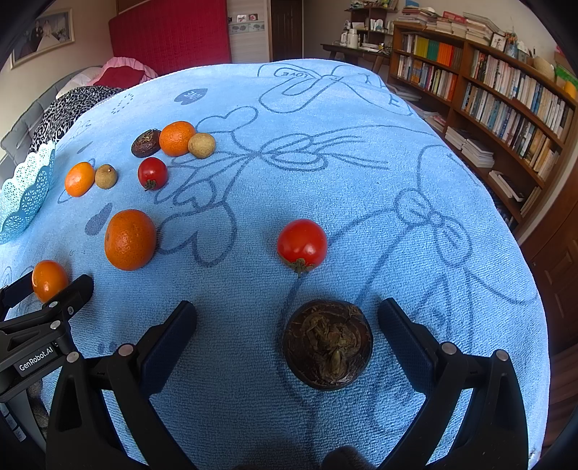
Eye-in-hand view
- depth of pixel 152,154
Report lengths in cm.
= 20.2
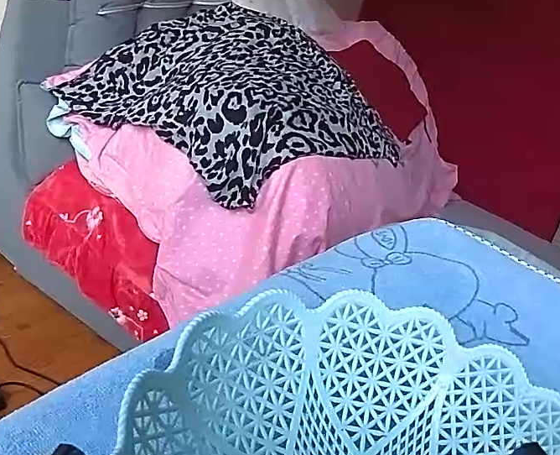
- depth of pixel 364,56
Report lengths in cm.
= 198.5
